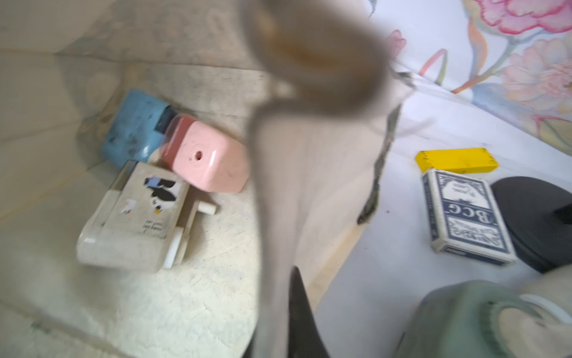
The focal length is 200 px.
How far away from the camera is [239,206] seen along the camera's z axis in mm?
226

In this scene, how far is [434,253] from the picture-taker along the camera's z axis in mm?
206

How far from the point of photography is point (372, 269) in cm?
19.8

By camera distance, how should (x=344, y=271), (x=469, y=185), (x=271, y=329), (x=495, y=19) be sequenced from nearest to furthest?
(x=271, y=329) → (x=344, y=271) → (x=469, y=185) → (x=495, y=19)

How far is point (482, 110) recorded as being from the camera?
1.083 feet

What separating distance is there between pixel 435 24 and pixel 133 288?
1.896 feet

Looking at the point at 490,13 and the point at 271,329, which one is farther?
the point at 490,13

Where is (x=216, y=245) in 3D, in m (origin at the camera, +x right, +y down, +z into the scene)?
(-0.064, 0.070, 0.204)

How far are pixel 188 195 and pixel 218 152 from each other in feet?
0.188

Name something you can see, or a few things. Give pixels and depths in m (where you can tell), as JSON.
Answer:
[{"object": "blue card box", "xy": [464, 217], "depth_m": 0.209}, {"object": "yellow bar", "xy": [455, 160], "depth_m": 0.253}, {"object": "sage green sharpener", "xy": [464, 322], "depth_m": 0.122}, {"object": "fabric", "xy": [309, 155]}, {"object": "pink pencil sharpener", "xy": [207, 161], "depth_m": 0.177}]

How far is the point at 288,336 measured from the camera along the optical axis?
5.9 centimetres

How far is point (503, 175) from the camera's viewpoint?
25.5 cm

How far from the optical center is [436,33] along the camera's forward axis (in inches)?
14.61

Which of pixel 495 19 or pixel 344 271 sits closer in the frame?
pixel 344 271

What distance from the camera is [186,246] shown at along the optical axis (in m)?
0.187

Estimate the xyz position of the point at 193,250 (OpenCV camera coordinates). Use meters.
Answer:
(-0.086, 0.074, 0.199)

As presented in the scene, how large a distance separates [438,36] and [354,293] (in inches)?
17.67

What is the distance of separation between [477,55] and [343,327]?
0.449 metres
